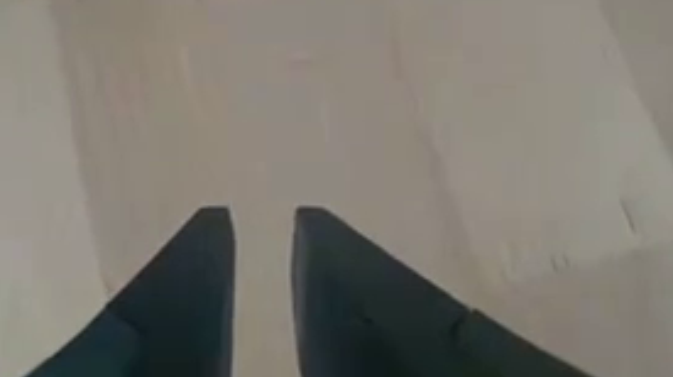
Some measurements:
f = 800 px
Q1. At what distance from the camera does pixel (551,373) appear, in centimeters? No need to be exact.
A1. ~7 centimeters.

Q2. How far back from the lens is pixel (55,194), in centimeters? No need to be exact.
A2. ~22 centimeters.

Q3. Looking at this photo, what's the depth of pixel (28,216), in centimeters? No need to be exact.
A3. ~22 centimeters.

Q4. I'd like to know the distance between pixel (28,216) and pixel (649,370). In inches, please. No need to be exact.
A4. ~6 inches.

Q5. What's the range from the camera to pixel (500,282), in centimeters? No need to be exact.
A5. ~19 centimeters.

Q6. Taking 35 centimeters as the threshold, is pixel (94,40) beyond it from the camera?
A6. No.

